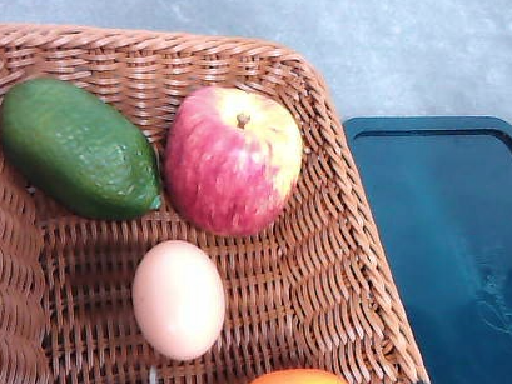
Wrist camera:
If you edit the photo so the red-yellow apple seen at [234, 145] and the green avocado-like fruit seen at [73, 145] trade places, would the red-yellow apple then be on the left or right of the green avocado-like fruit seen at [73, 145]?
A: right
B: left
B
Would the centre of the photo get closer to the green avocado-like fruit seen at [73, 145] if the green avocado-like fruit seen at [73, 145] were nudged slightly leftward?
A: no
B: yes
A
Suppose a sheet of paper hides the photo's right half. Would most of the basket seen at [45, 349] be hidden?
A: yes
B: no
B
